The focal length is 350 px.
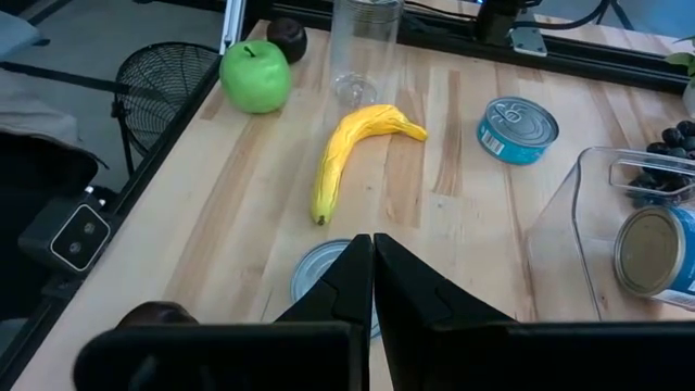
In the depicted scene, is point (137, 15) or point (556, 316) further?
point (137, 15)

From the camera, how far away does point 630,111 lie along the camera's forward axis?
19.49 inches

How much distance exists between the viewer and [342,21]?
1.209ft

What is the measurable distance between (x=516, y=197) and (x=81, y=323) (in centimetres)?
41.6

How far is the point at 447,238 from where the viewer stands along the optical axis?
34.4 centimetres

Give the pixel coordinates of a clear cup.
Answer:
[364, 43]

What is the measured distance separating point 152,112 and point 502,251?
111.9 cm

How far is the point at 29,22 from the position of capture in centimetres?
193.3

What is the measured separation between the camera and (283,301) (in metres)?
0.293

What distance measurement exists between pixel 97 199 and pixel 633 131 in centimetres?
62.5

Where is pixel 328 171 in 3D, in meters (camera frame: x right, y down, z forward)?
(-0.017, -0.021, 0.341)

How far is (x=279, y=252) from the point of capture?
1.047 feet

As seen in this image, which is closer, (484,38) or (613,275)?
(613,275)

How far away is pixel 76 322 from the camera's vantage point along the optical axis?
0.269 metres

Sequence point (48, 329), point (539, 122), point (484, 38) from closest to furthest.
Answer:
point (48, 329)
point (539, 122)
point (484, 38)

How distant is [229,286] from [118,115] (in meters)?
1.098

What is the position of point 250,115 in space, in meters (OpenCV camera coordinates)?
(-0.114, -0.092, 0.422)

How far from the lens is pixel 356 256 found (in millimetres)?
87
